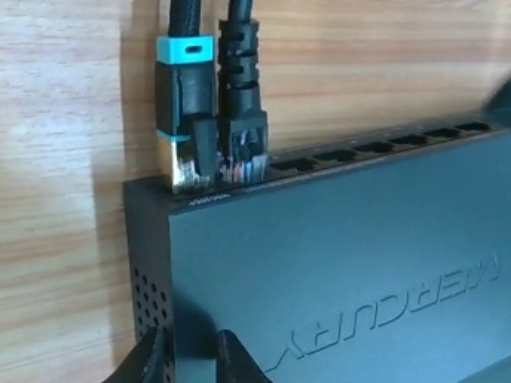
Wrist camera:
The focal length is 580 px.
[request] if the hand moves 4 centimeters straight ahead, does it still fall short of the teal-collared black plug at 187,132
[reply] No
